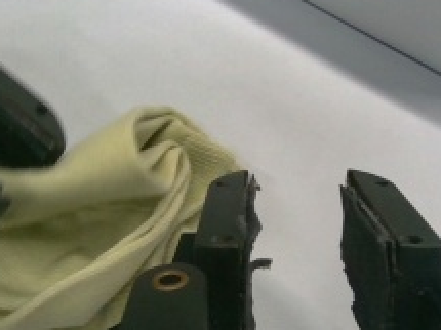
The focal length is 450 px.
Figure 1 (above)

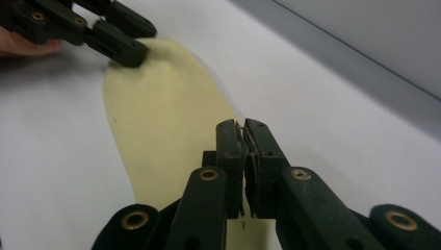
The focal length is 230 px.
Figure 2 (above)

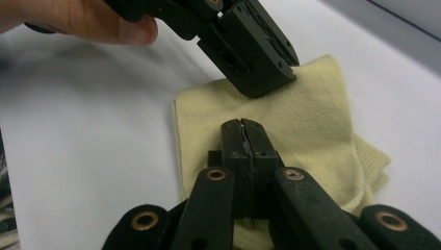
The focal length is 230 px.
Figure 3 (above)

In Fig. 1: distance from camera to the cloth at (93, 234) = 13.3 centimetres
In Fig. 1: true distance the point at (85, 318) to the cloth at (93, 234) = 2.7 centimetres
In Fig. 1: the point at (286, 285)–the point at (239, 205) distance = 6.6 centimetres
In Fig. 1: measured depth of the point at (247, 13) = 22.6 centimetres
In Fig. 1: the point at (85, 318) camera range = 11.4 centimetres
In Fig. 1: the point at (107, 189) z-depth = 11.0 centimetres
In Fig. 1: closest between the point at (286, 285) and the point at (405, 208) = The point at (405, 208)
